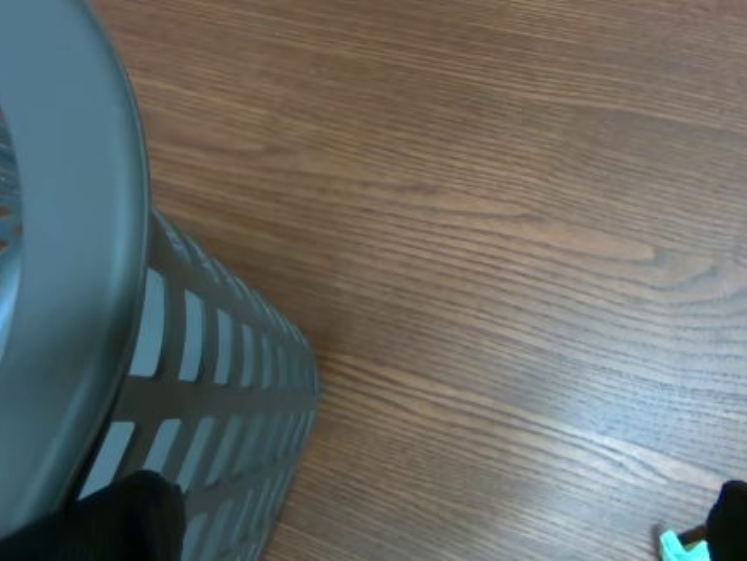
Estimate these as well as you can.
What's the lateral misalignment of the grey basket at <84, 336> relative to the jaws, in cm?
left 5.2
